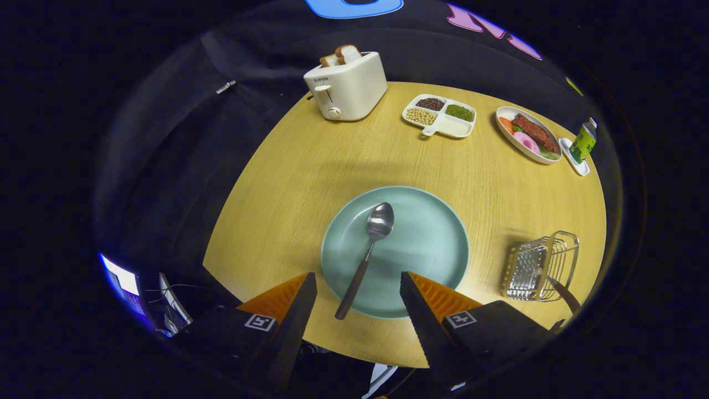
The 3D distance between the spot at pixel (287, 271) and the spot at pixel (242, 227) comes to seventeen centimetres.
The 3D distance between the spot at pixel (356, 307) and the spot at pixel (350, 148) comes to thirty-three centimetres.
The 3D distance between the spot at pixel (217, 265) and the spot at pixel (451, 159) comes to fifty-eight centimetres.
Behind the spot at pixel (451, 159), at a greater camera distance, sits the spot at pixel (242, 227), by five centimetres.
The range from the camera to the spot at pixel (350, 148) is thirty-six centimetres.
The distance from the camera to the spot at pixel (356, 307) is twenty-one centimetres.
